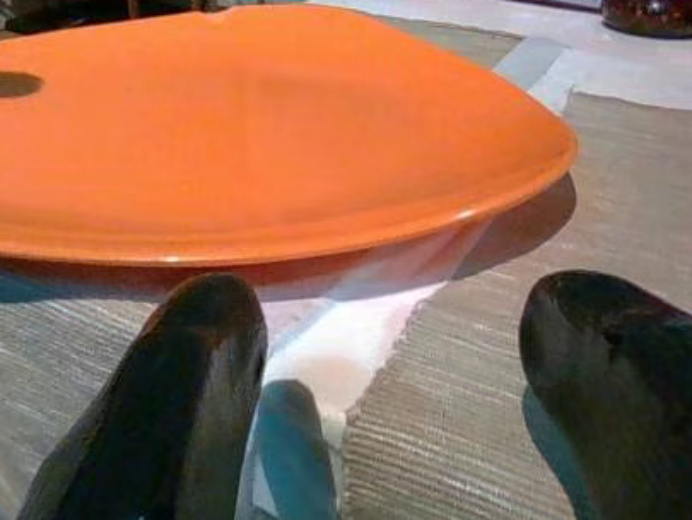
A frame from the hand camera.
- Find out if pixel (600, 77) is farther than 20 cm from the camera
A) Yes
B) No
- A
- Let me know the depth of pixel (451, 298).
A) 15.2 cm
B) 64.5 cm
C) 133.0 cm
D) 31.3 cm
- A
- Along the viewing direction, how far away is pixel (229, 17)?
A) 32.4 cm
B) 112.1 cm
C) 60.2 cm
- A
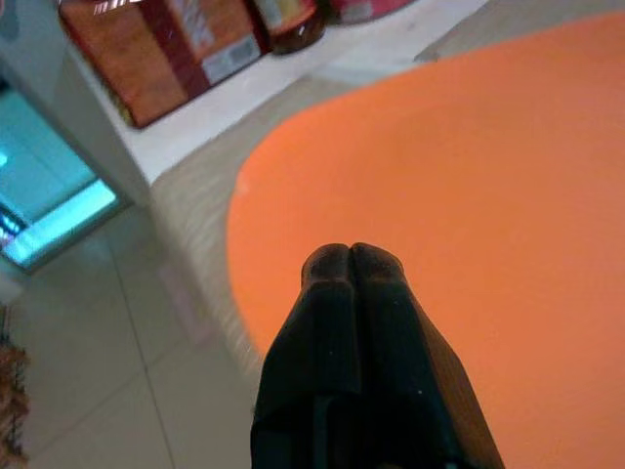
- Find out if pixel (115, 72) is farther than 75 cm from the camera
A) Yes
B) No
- B
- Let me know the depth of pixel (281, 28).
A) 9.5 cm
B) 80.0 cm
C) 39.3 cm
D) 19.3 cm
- C
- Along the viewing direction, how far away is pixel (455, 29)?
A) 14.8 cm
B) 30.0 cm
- B
